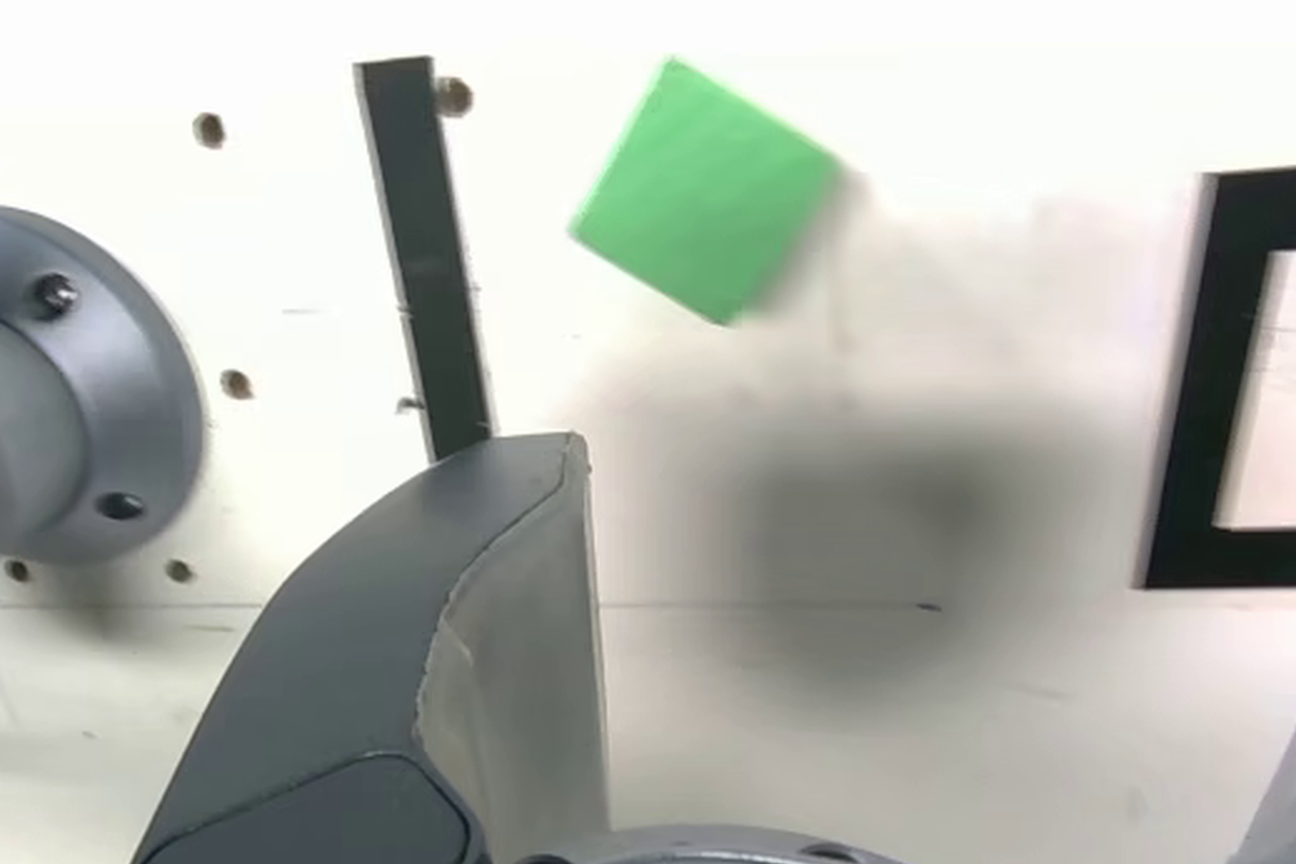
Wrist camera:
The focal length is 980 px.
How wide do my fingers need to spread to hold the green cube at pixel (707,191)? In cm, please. 4.0 centimetres.
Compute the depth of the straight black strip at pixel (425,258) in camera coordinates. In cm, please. 24.9 centimetres.
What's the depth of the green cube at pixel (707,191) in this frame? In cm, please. 19.3 centimetres.
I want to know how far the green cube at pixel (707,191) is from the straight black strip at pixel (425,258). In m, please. 0.086 metres.
